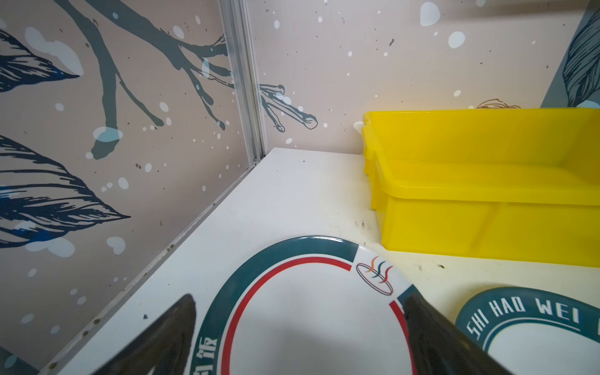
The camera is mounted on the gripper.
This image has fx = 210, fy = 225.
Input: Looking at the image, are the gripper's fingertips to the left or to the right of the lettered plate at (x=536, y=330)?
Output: left
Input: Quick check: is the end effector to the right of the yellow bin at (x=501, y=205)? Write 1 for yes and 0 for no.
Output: 0
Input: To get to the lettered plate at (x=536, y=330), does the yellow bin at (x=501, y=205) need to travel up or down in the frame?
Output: down
